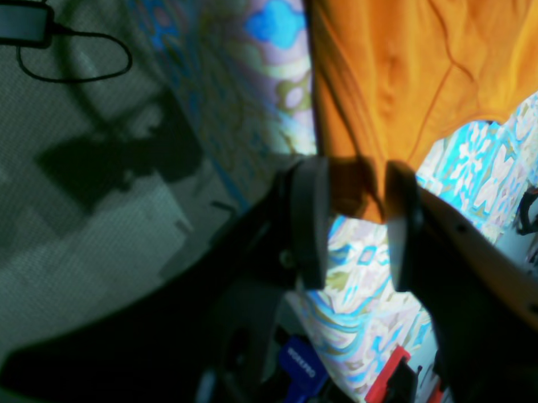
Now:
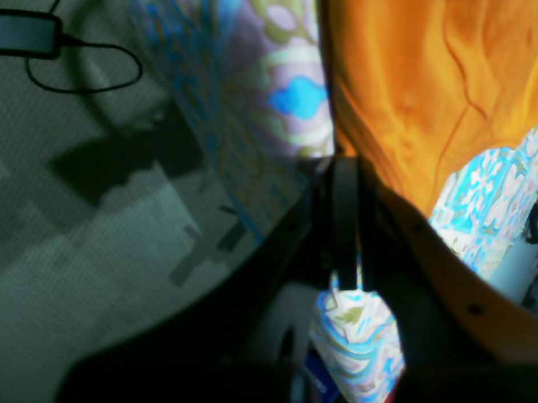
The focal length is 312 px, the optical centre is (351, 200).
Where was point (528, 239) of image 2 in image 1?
[519, 230]
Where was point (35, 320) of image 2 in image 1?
[20, 315]
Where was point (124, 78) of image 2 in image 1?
[113, 68]
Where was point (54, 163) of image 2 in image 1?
[42, 153]
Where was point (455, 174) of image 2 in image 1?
[442, 143]
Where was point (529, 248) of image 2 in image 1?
[520, 240]
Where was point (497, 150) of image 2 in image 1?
[486, 125]
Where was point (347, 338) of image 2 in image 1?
[333, 308]
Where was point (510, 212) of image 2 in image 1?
[500, 197]
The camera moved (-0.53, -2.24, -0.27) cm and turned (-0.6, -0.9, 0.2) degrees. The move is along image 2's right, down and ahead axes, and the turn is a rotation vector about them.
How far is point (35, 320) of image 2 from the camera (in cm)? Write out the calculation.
In image 1: (20, 315)
Lens distortion: too large to triangulate
Depth by eye ≈ 72.2 cm
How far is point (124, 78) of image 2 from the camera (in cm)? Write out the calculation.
In image 1: (113, 68)
Lens distortion: small
With the camera's turn undone = (113, 68) rotated by (0.6, 0.9, -0.2) degrees = (119, 67)
Parallax in y = 67 − 78 = -11 px
Pixels from centre = 67 − 200 = -133 px
Depth = (focal length × move down − pixels from centre × move ahead) ÷ parallax = (312 × (-2.24) − (-133) × (-0.27)) ÷ (-11) = (-698.88 − 35.91) ÷ (-11) = -734.79 ÷ (-11) = 66.8 cm
